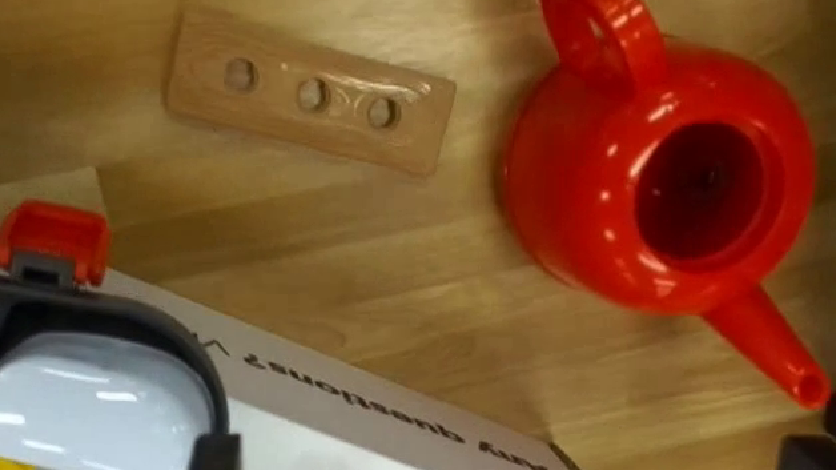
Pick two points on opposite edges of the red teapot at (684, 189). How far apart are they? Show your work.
Real size ≈ 9.8 cm
Opposite edges: (623, 307), (751, 63)
Size in the image = √((751 − 623)² + (307 − 63)²) = 276 px
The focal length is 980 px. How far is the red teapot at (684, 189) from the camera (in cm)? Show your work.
Depth = focal length × real size / size in the image = 980 × 9.8 / 276 = 34.8 cm
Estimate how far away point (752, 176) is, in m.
0.36
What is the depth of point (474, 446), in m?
0.40
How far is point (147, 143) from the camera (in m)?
0.40
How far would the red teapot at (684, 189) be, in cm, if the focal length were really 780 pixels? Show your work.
Depth = focal length × real size / size in the image = 780 × 9.8 / 276 = 27.7 cm
